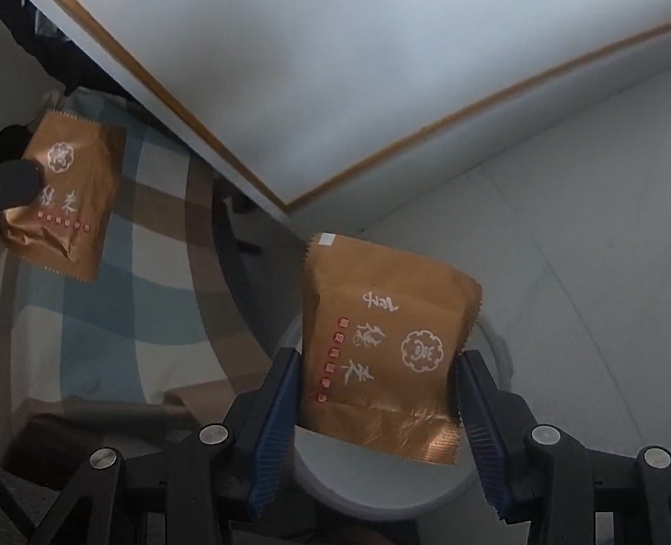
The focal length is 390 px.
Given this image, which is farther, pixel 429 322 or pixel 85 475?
pixel 429 322

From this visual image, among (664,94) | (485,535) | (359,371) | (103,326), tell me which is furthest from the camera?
(664,94)

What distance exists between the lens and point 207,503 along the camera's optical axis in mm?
58

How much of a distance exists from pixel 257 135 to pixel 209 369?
0.843ft

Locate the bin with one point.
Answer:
(390,483)

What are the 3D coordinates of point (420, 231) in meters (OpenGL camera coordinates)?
(0.124, 0.060, -0.562)

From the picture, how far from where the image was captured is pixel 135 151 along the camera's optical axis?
37.5cm

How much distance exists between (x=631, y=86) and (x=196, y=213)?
2.297 feet

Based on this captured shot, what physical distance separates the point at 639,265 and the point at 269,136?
487mm

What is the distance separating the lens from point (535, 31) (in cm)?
35.2

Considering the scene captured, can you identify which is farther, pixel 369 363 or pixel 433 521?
pixel 433 521

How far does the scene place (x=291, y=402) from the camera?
10.1 centimetres

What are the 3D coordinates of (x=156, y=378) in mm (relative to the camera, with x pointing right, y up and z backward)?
(-126, -74, -245)

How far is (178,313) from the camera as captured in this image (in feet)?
0.998

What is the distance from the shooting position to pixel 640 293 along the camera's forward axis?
0.385 m

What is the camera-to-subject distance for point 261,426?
0.264 feet

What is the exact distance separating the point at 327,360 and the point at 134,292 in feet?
0.780

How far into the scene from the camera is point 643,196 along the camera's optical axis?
416mm
